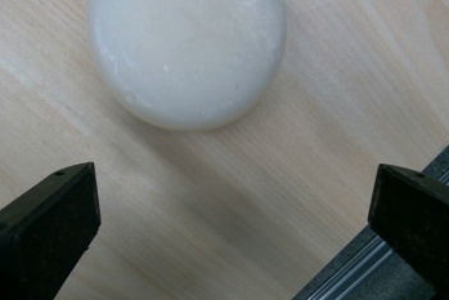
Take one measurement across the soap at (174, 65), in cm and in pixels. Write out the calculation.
Physical size ~ 5.9 cm
Opposite edges: (97, 65), (279, 65)
Size in pixels = 279 - 97 = 182 px
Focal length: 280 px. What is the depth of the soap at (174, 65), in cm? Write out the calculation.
Depth = focal length * physical size / size in pixels = 280 * 5.9 / 182 = 9.1 cm
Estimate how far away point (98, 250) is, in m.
0.142
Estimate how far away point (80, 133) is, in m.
0.128
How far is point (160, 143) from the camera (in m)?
0.132
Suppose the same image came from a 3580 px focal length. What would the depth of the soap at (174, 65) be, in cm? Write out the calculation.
Depth = focal length * physical size / size in pixels = 3580 * 5.9 / 182 = 116.1 cm
